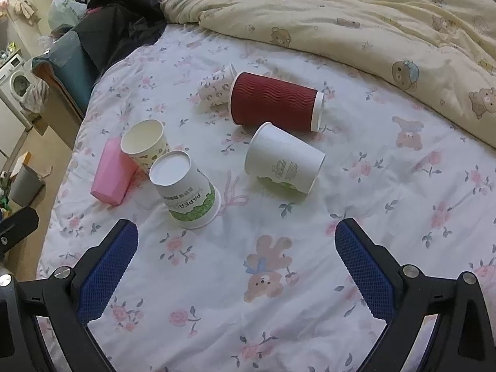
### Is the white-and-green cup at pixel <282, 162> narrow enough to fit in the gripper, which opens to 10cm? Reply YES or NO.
YES.

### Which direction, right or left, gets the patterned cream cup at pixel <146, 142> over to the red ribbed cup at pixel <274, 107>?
right

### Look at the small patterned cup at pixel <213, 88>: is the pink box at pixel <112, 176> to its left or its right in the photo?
left

